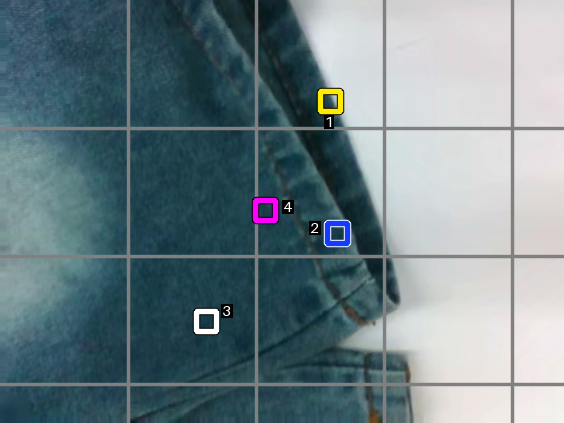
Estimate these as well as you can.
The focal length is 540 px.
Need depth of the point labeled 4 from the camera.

Estimated at 21.2 cm.

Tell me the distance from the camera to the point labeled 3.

21.2 cm from the camera.

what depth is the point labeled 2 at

21.0 cm or so.

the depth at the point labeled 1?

Roughly 20.8 cm.

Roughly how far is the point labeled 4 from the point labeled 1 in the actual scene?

Around 4.9 cm, point to point.

